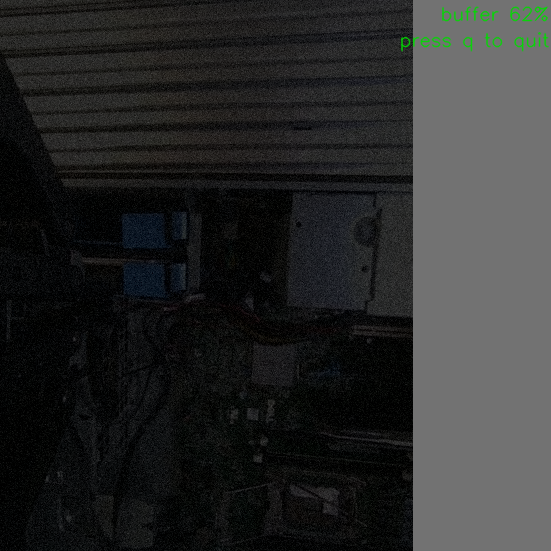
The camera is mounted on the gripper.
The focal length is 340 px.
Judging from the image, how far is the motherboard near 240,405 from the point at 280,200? Roughly 23.1 centimeters
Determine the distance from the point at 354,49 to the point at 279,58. Roughly 6.8 centimeters
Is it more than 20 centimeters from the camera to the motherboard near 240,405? Yes
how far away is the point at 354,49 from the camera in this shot Roughly 31.2 centimeters
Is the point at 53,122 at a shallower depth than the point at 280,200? No
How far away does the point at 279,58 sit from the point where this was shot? Roughly 32.1 centimeters
